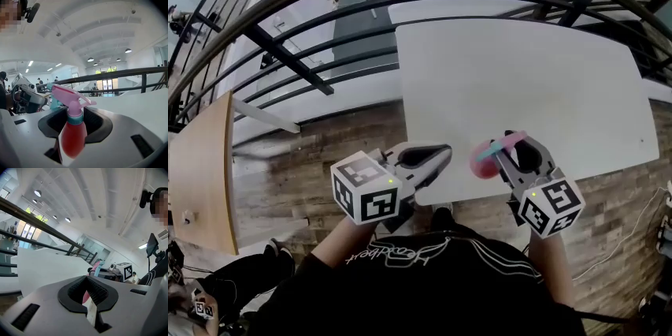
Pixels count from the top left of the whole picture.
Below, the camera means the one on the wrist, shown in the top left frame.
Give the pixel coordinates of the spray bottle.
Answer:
(71, 138)

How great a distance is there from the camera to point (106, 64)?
6944 mm

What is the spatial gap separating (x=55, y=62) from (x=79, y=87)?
385.3 cm

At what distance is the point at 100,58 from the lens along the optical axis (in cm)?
683.2

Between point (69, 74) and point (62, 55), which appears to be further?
point (69, 74)

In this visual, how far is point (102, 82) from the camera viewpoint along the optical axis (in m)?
7.448

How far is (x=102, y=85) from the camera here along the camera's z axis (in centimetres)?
752.5

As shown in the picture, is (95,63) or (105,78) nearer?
(105,78)

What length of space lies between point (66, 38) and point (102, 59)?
18.638 ft

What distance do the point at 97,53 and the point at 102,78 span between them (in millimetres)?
6705

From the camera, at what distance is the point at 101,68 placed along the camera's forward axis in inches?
294.33

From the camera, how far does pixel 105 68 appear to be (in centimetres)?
743.1

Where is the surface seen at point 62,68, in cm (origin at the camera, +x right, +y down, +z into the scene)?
(-301.4, -227.6, 652.6)

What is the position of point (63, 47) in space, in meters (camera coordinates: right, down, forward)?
(-1.805, -3.388, 3.646)

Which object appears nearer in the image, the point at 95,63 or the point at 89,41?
the point at 89,41

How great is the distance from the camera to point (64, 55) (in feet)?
13.399

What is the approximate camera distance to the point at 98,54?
629.7 cm

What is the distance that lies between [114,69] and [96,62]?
3113 millimetres
